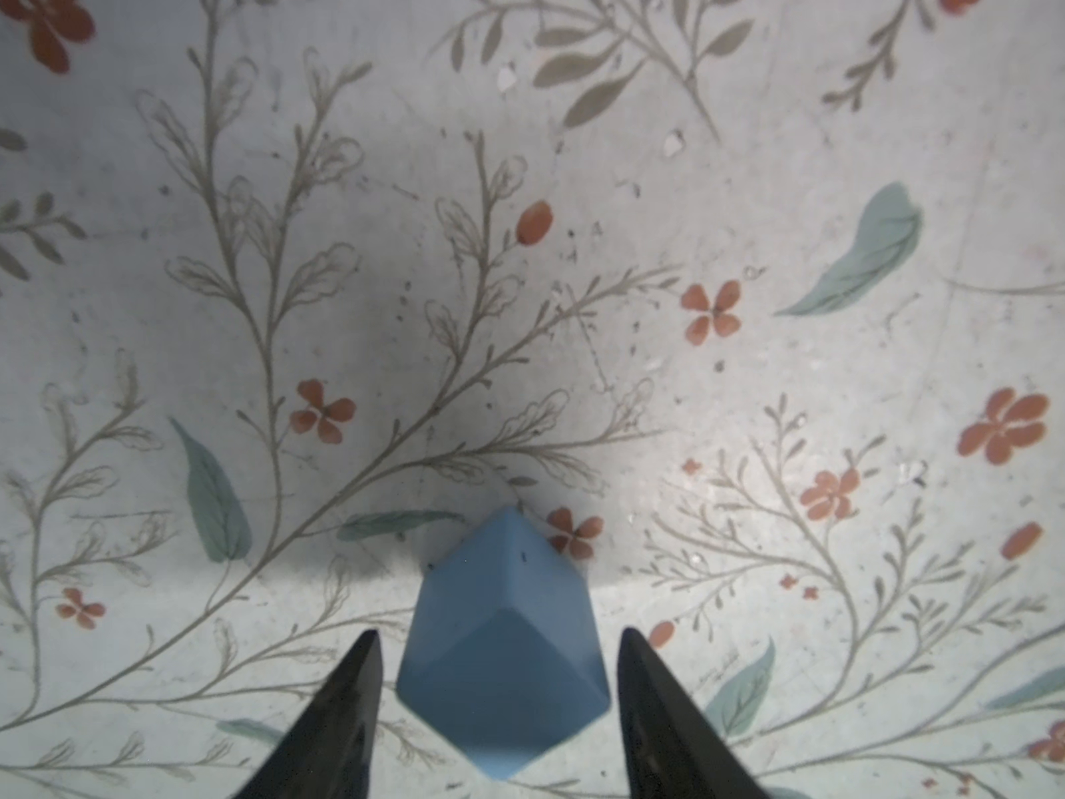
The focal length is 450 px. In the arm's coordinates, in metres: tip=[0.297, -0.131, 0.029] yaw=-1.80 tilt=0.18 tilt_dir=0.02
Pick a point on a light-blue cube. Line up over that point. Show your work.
Light-blue cube: at (504, 643)
Spot straight below the gripper: (494, 659)
Offset right in the picture ≈ 0.002 m
Offset up in the picture ≈ 0.016 m
Picture right, in the arm's axes = (cos(yaw), sin(yaw)) = (cos(-1.80), sin(-1.80)) = (-0.227, -0.974)
Picture up, in the arm's axes = (-sin(yaw), cos(yaw)) = (0.974, -0.227)
Move = offset right × picture right + offset up × picture up = 0.002 × (-0.227, -0.974) + 0.016 × (0.974, -0.227) = (0.015, -0.006) m
New position = tip + move = (0.297, -0.131) + (0.015, -0.006) = (0.312, -0.137) m
Length of the move = √(0.015² + (-0.006)²) = 0.016 m
Lined up before the move (within 0.02 m)? 0.016 < 0.02, so yes
